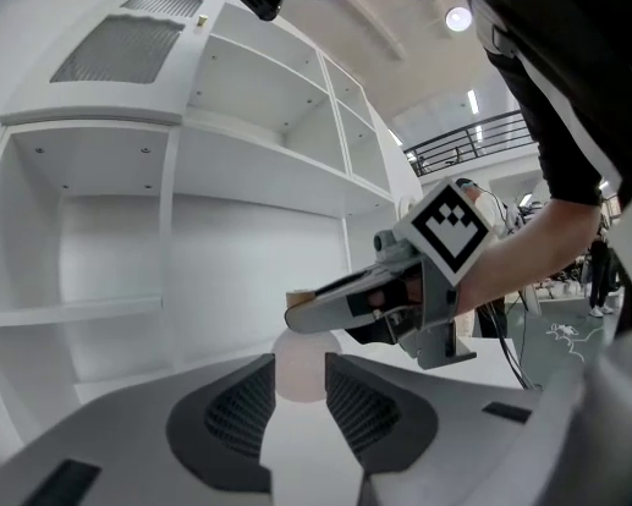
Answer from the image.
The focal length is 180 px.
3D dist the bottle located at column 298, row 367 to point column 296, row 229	556mm
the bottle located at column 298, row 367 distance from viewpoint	147mm
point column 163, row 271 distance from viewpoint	174mm
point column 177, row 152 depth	252mm
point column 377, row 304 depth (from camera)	143mm
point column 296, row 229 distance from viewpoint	667mm
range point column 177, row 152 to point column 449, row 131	5492mm
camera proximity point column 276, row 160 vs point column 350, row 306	point column 350, row 306
